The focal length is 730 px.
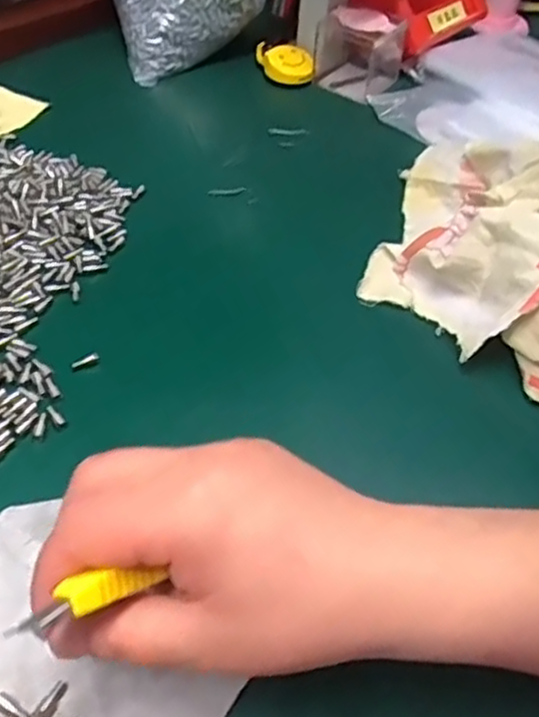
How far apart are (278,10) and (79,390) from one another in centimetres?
40.7

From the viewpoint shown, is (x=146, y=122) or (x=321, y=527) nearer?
(x=321, y=527)

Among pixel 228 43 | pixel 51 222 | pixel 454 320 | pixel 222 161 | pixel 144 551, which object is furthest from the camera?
pixel 228 43

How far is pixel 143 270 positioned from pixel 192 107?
210 mm

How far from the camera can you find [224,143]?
55.8cm

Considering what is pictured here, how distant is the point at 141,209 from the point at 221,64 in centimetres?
22.6

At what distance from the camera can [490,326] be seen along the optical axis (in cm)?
38.9

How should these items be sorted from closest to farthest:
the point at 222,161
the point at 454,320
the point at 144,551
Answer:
the point at 144,551 < the point at 454,320 < the point at 222,161

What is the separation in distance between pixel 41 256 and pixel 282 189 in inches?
6.78

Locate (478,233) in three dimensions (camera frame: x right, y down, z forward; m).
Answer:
(0.119, -0.071, 0.407)

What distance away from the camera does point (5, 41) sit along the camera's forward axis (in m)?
0.657

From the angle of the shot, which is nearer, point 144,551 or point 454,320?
point 144,551

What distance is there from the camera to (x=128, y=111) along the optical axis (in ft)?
1.911

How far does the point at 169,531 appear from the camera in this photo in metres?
0.227

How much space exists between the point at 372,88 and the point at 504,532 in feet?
1.602

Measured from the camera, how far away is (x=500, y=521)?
255 mm

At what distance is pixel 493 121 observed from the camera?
59.2 cm

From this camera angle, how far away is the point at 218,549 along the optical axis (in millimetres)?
225

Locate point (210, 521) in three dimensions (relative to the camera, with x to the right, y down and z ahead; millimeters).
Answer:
(-18, 49, 225)

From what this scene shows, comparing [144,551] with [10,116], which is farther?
[10,116]

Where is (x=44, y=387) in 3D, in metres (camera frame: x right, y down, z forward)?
(-0.113, 0.014, 0.375)

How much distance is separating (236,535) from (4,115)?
1.472 ft

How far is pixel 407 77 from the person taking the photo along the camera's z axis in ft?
2.061
